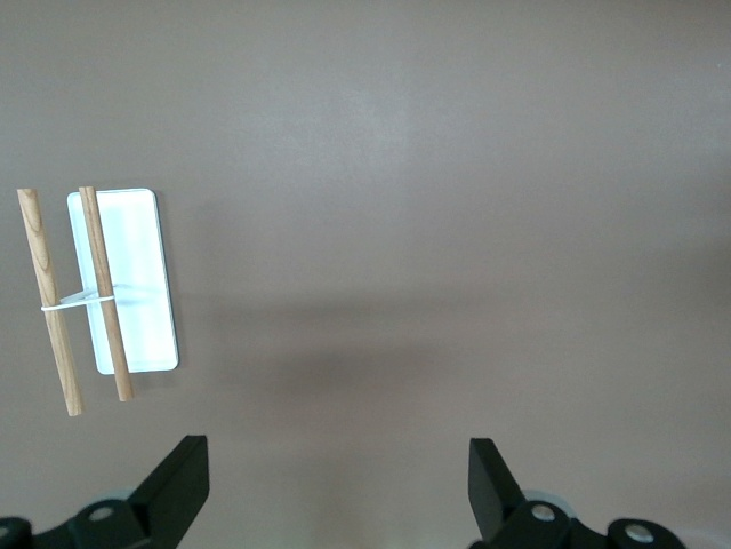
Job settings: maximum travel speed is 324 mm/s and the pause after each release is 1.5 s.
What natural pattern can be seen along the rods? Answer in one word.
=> Grain
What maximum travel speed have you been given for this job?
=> My maximum travel speed for this job is 324 mm/s.
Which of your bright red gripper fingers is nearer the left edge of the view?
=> Neither is red; my fingers are black.
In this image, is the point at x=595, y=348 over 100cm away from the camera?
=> no
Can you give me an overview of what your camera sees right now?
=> A white rectangular base with rounded corners, fitted with wooden rods on a thin white support, sits on the left of a plain grey-brown surface. My two black gripper fingers show at the bottom of the view, and they are apart with nothing between them. The rest of the surface is empty apart from soft shadows and reflections.
